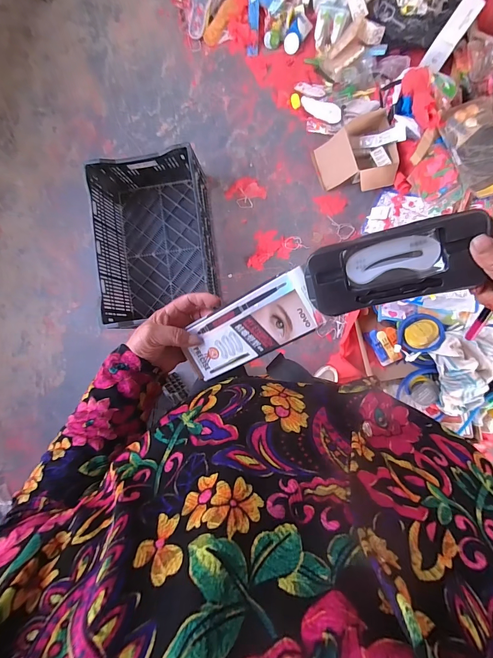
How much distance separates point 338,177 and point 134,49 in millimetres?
1041

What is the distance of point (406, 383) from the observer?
1130mm

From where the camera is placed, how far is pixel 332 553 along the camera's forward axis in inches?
6.05

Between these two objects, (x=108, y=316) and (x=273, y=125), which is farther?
(x=273, y=125)

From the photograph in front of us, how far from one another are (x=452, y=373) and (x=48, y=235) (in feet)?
5.519

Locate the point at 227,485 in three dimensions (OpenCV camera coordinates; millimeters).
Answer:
(-11, 89, 181)

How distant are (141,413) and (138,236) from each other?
111.3cm

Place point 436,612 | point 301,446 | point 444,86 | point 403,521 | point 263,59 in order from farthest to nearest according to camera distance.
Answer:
point 263,59 → point 444,86 → point 301,446 → point 403,521 → point 436,612

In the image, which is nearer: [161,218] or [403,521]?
[403,521]

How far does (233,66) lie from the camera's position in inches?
50.94

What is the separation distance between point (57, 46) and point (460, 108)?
1.672 meters

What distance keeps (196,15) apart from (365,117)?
83.6cm

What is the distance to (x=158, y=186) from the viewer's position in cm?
130.6

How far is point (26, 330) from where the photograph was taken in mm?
1399

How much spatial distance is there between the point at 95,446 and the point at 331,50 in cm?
155.5

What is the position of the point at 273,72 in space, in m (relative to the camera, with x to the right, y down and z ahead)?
(0.109, -1.053, 1.286)

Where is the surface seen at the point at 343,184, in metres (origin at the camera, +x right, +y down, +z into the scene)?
(0.385, -0.576, 1.251)

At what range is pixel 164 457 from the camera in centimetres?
22.0

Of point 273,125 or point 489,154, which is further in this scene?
point 273,125

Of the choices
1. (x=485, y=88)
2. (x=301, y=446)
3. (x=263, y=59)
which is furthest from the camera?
(x=263, y=59)

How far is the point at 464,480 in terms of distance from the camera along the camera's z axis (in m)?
0.208

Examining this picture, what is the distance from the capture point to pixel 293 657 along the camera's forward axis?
0.393 ft

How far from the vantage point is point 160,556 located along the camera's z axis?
0.527 feet
